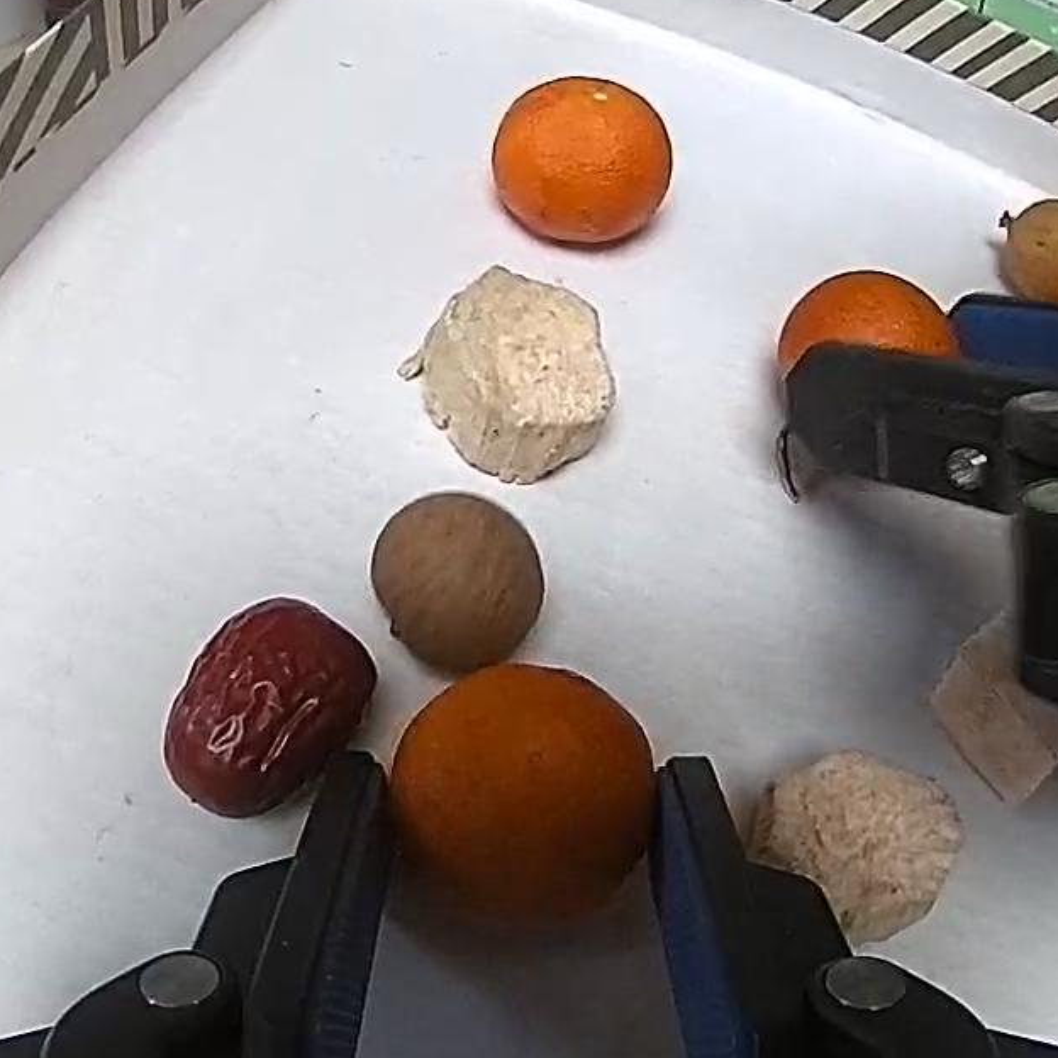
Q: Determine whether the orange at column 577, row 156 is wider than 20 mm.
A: yes
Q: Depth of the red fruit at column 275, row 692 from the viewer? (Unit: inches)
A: The depth is 4.7 in.
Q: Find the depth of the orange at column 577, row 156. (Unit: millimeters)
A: The orange at column 577, row 156 sits about 170 mm away.
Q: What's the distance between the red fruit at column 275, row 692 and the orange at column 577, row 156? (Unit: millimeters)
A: 105 mm or so.
